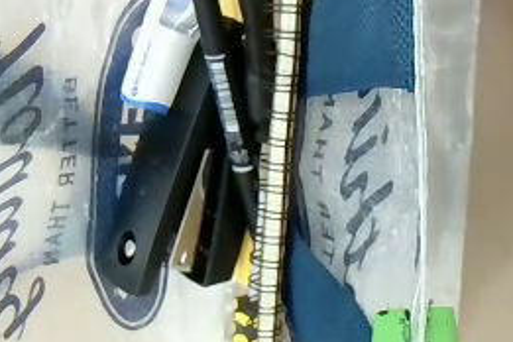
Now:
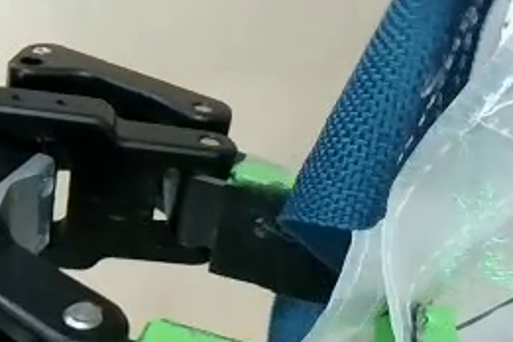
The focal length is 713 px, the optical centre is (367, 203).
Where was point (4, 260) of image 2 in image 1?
on the gripper
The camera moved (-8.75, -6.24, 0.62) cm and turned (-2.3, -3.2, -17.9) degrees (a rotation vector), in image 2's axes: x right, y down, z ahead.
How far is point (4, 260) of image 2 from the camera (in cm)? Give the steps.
Same point in image 1: it moves with the camera, so can't triangulate
Depth by eye ≈ 9.0 cm
